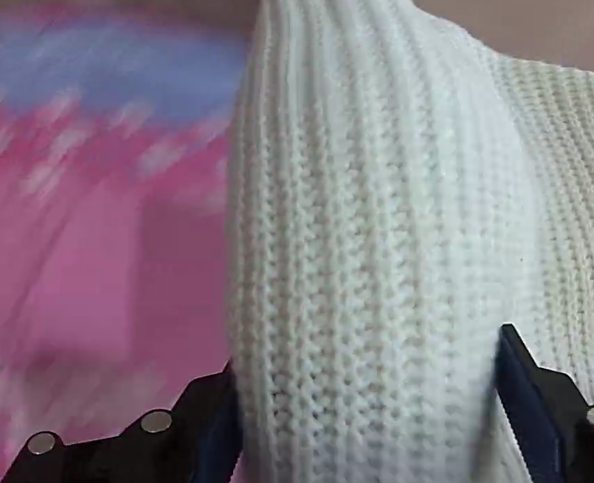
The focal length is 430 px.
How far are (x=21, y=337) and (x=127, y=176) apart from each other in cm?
19.4

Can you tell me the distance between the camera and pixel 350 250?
0.093 meters

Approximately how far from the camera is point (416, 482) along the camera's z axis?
8.4 cm

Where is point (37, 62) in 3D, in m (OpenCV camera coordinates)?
(-0.353, -0.221, 0.451)

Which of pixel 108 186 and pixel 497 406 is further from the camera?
pixel 108 186

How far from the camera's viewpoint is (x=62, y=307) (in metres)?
0.313

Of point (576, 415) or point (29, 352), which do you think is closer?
point (576, 415)

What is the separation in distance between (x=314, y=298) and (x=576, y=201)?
106mm

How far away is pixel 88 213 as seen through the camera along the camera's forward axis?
0.371m

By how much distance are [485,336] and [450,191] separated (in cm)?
3.7

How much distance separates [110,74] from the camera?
487 millimetres

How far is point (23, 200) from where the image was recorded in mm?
349

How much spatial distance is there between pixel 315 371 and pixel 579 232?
0.351 feet

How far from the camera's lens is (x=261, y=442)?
0.092 m

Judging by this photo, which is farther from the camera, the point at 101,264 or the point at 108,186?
the point at 108,186

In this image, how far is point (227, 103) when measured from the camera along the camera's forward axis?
0.528 m

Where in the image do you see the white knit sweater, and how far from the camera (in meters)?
(379, 258), 0.092 meters

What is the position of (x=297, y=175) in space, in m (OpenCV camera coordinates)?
(0.000, -0.015, 0.100)
